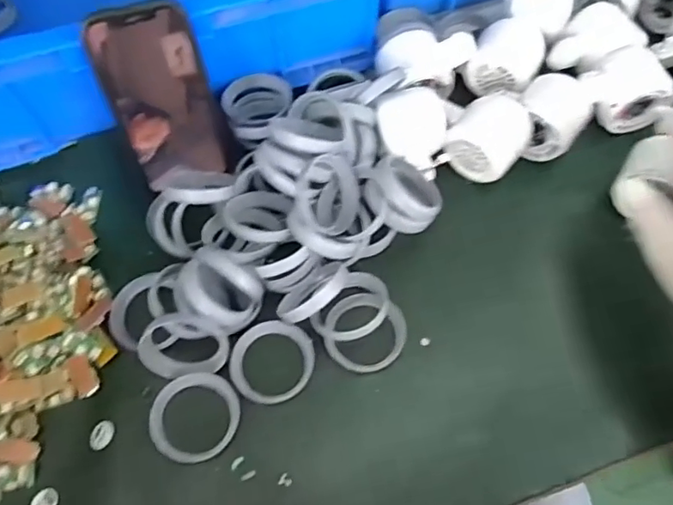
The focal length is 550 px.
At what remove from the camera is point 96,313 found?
1.426ft

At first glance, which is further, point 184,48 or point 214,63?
point 214,63

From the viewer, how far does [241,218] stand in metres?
0.436

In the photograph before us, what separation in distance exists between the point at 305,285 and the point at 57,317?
19.8 cm

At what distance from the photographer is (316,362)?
41.0cm

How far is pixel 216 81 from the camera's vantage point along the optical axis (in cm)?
49.5

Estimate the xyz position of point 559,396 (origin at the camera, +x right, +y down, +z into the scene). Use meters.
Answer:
(0.171, 0.110, 0.423)

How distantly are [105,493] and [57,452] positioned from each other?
1.81 inches

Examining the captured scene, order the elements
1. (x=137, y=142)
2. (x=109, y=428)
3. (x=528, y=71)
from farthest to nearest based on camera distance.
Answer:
1. (x=528, y=71)
2. (x=137, y=142)
3. (x=109, y=428)

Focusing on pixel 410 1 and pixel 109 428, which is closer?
pixel 109 428

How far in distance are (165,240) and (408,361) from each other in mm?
214

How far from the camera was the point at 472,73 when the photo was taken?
501mm

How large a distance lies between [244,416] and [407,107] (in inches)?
10.82

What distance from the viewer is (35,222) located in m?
0.469

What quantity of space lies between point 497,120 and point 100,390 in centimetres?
37.0

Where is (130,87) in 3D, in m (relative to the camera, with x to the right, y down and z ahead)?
(-0.158, -0.127, 0.422)

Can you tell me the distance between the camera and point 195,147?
46.4 cm

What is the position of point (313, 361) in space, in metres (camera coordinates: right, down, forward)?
(-0.017, 0.081, 0.411)

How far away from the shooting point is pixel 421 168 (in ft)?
1.509

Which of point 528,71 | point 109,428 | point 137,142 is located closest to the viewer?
point 109,428

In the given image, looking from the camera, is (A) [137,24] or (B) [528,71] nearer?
(A) [137,24]

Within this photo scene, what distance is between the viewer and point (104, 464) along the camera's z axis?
385mm
